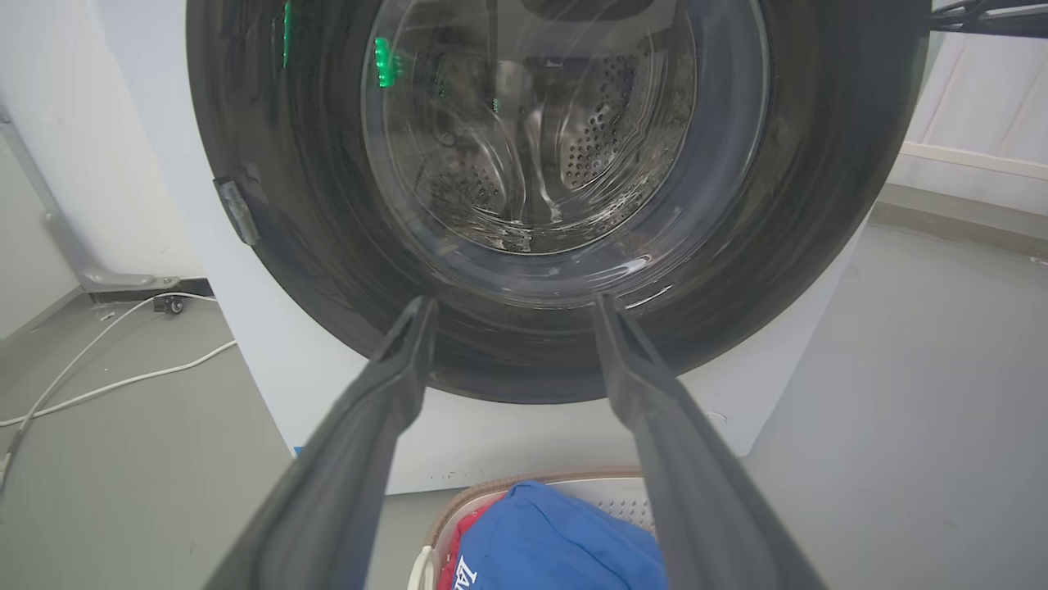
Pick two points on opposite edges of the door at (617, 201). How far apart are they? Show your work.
Actual span: about 48.3 cm
Edge pixels: (223, 201), (874, 201)
Apparent span = 874 - 223 = 651 px
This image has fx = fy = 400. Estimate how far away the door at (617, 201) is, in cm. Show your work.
Distance = focal length * actual span / apparent span = 400 * 48.3 / 651 = 29.7 cm
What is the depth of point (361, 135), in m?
0.30
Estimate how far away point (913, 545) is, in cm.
49.4
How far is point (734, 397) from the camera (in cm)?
49.9
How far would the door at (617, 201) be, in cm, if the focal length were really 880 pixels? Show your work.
Distance = focal length * actual span / apparent span = 880 * 48.3 / 651 = 65.3 cm
